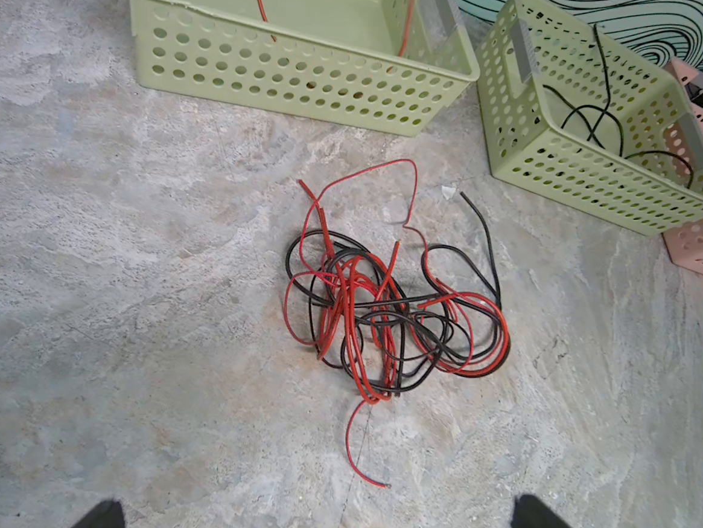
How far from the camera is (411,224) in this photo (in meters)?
0.390

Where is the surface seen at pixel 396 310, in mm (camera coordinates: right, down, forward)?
(34, 35, 325)

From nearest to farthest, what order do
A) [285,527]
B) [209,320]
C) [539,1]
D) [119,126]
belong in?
[285,527], [209,320], [119,126], [539,1]

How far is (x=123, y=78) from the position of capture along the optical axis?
311 mm

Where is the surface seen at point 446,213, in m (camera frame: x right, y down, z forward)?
(0.092, -0.045, 0.418)

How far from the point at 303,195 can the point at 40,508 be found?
0.259 m

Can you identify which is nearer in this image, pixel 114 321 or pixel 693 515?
pixel 114 321

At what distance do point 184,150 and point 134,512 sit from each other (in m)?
0.234

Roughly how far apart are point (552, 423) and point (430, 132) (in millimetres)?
294

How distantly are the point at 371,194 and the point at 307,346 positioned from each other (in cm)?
15.5

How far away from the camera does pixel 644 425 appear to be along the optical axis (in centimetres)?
42.5

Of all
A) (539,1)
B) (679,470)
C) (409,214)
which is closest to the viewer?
(409,214)

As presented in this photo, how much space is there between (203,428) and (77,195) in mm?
167

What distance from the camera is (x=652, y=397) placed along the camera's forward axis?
0.449m

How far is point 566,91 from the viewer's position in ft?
2.031

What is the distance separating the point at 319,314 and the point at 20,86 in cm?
26.1

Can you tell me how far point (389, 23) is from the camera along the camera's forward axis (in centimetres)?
49.0

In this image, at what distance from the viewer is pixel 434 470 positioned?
300mm

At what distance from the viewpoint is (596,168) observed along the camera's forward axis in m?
0.455

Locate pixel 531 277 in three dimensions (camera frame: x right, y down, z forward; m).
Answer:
(0.183, 0.015, 0.438)

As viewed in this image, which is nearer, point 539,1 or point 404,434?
point 404,434

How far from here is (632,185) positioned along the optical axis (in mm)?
478

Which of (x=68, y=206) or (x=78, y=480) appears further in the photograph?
(x=68, y=206)
